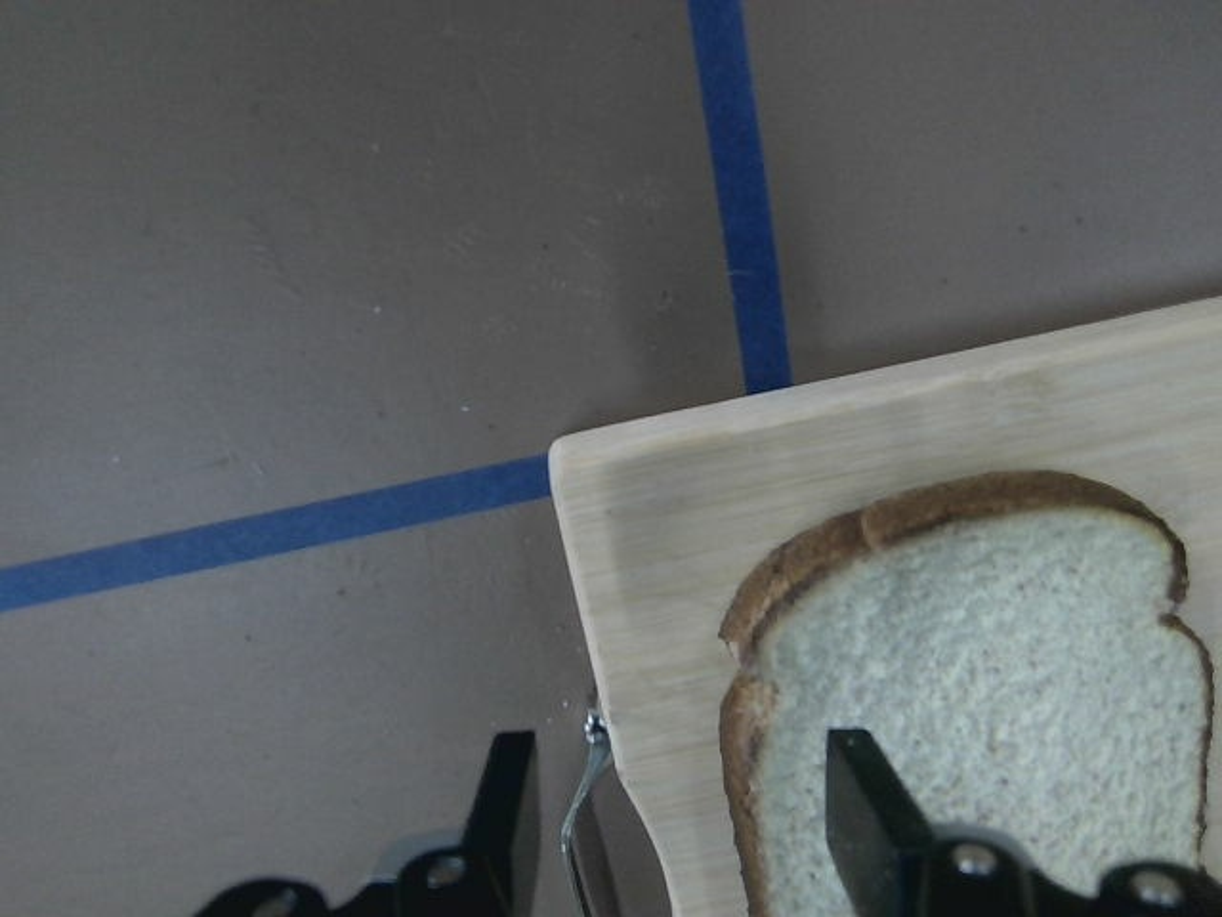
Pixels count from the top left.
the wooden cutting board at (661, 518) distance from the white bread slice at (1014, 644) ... 3.0 inches
